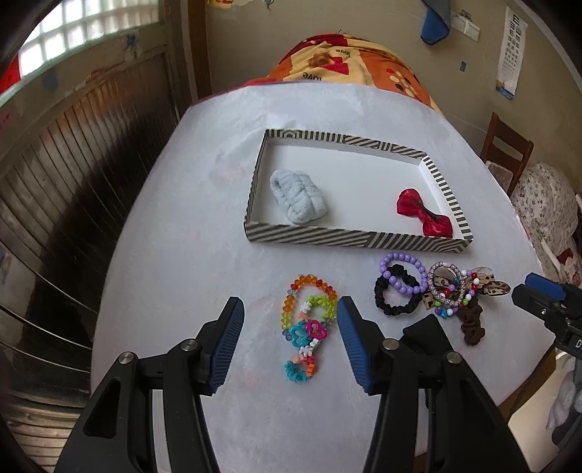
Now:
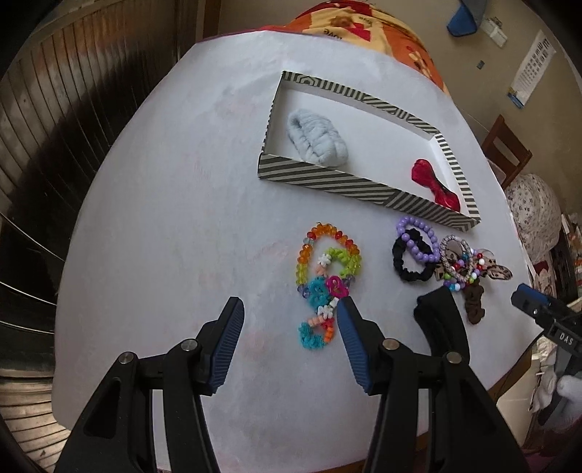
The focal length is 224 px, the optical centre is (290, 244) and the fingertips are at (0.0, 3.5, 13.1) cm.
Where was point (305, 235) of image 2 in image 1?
[289, 287]
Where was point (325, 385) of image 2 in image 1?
[310, 413]
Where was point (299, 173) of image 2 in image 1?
[281, 233]
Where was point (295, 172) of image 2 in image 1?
[277, 232]
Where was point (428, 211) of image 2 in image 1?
[411, 244]
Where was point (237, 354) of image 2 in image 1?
[234, 388]
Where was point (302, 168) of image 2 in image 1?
[282, 229]
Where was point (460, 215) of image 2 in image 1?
[448, 239]
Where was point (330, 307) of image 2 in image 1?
[310, 347]
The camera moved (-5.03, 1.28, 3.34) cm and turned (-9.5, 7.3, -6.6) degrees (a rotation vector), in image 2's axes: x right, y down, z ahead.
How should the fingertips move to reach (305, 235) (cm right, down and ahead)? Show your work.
Match in image 1: (289, 287)
Lens distortion: small
Without the rotation = (289, 287) rotated by (9.5, -7.3, 6.6) degrees = (258, 248)
Parallax in x = 258 − 305 = -47 px
Pixels from centre = 258 − 290 = -32 px
Depth = (focal length × move right − pixels from centre × move ahead) / parallax = (224 × (-5.03) − (-32) × 3.34) / (-47) = (-1126.72 − (-106.88)) / (-47) = -1019.84 / (-47) = 21.7 cm
Right of the camera = (x − centre x) × depth / focal length = (305 − 290) × 21.7 / 224 = 1.5 cm
Down from the camera = (y − centre y) × depth / focal length = (235 − 244) × 21.7 / 224 = -0.9 cm
Offset = (right, down, depth) − fingertips = (1.5, -0.9, 21.7) − (0.0, 3.5, 13.1) = (1.5, -4.4, 8.6) cm
Between the fingers? no
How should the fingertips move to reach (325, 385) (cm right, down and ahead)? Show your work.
Match in image 1: (310, 413)
Lens distortion: too large to triangulate
Depth ≈ 16.1 cm
Right of the camera ≈ 3.0 cm
Down from the camera ≈ 12.0 cm
Offset = (right, down, depth) − fingertips = (3.0, 12.0, 16.1) − (0.0, 3.5, 13.1) = (3.0, 8.5, 3.0) cm
Between the fingers? no
